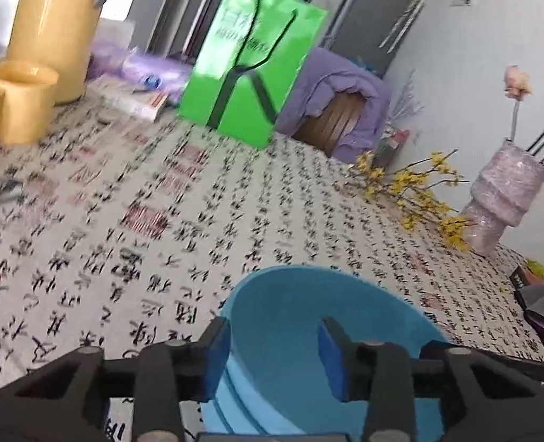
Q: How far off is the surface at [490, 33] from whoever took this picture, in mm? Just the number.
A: 1603
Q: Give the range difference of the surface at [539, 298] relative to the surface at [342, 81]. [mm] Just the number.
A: -678
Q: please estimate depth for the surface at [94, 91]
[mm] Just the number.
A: 576
